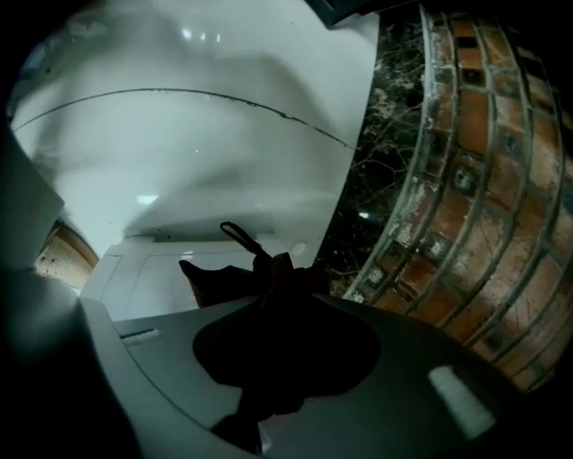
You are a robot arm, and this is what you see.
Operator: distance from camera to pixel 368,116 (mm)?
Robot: ~189 millimeters.
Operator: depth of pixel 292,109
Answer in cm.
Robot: ~15.3 centimeters.
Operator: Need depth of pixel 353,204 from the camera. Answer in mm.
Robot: ~248 millimeters.
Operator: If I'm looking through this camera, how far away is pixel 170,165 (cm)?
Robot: ~12.6 centimeters.
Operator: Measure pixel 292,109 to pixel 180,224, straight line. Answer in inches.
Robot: ~8.9 inches.
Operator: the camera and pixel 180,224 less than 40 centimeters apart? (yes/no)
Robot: Yes.
